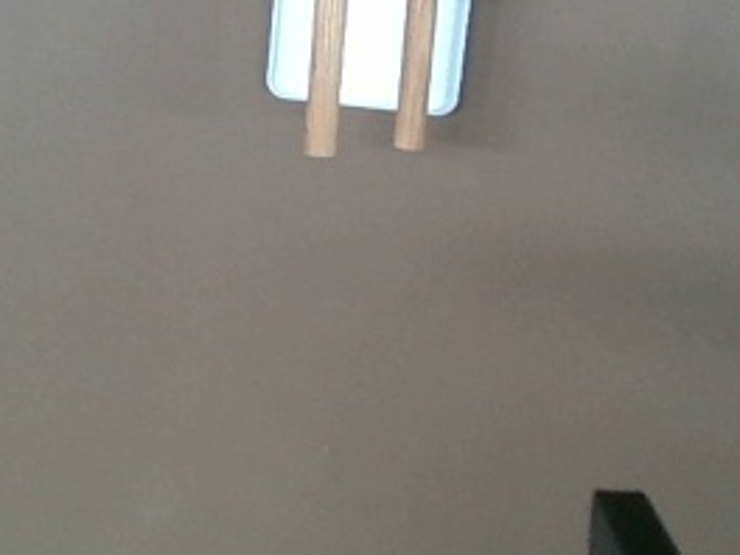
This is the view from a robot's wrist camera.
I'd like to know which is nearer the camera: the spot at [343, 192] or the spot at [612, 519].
the spot at [612, 519]
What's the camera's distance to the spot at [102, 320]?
65.0 cm
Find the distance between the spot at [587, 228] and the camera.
61.9 cm
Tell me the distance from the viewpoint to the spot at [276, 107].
60.4 cm
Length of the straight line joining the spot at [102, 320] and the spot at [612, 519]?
53.4 cm
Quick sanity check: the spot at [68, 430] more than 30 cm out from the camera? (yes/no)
yes
